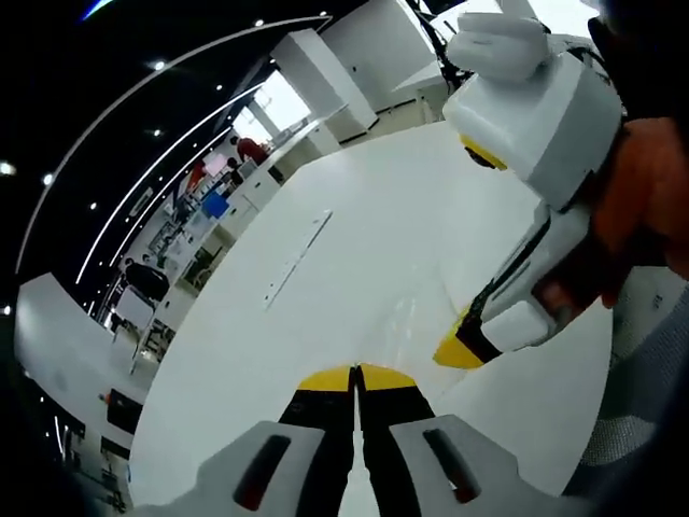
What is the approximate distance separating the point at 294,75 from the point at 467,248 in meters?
4.666

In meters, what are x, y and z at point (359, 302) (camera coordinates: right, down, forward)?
(0.015, 0.067, 0.340)

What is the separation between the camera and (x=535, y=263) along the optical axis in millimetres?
62

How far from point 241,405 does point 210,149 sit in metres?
6.850

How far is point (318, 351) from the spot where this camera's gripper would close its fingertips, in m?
0.220

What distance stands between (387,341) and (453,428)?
230mm

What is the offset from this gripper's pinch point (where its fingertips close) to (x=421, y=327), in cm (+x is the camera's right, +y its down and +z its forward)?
(9.0, 3.5, 13.3)

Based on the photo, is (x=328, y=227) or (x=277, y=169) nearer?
(x=328, y=227)

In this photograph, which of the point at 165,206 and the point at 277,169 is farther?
the point at 165,206

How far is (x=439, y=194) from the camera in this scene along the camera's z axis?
39.4cm

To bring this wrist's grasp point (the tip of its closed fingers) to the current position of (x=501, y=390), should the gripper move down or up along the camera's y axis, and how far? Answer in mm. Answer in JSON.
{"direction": "down", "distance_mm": 80}

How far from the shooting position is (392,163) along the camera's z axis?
58.7cm

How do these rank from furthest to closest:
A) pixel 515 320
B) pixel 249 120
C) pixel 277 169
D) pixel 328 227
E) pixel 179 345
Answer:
pixel 249 120
pixel 277 169
pixel 179 345
pixel 328 227
pixel 515 320

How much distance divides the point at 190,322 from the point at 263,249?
1.560ft

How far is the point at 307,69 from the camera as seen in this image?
2.946 m

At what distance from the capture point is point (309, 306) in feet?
1.303

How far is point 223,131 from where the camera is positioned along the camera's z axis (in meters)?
5.046

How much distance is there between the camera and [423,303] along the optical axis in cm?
27.7

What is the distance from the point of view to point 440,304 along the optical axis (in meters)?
0.262

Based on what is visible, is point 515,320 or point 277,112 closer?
point 515,320

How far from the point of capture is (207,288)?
83.8cm

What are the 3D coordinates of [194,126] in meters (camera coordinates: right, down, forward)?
(-3.251, -2.756, 3.300)

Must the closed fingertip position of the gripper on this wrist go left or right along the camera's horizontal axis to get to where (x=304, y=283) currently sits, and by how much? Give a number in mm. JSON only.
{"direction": "left", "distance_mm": 89}

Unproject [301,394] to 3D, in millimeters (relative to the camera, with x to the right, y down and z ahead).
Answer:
(-19, 54, 76)

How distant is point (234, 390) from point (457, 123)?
50.8 centimetres

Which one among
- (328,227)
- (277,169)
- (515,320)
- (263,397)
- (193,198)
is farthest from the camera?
(193,198)

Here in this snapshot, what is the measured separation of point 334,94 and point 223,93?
8.599ft
